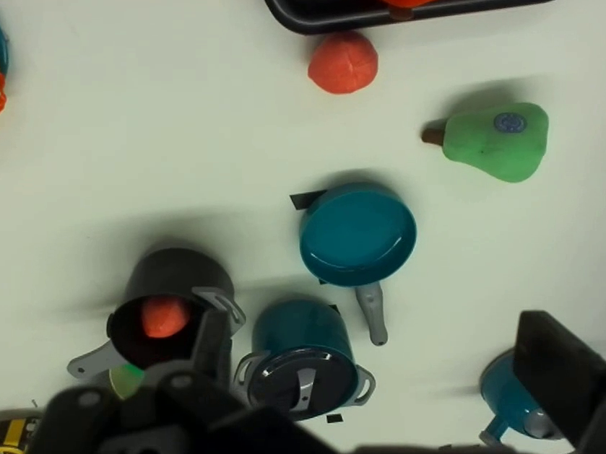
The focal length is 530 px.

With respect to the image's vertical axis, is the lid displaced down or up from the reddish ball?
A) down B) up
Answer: A) down
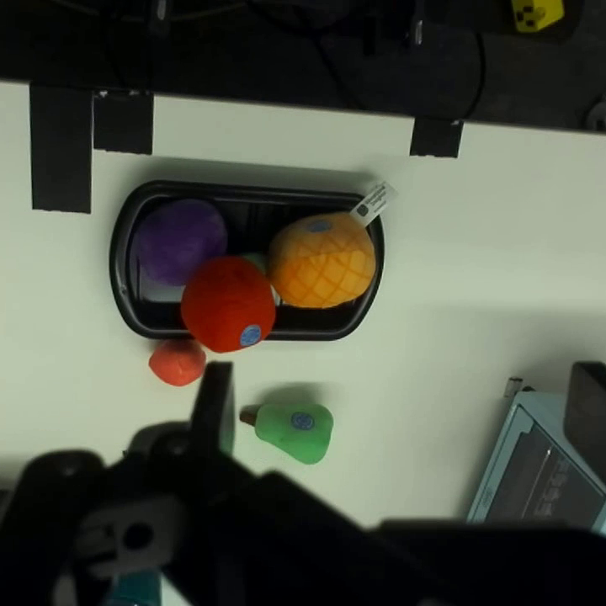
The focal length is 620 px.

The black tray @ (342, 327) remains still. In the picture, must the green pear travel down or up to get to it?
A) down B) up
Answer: B) up
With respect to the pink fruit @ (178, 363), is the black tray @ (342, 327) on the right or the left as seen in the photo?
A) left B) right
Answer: B) right
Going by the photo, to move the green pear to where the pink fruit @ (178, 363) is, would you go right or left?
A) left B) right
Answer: A) left
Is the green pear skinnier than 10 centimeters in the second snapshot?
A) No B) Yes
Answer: B) Yes
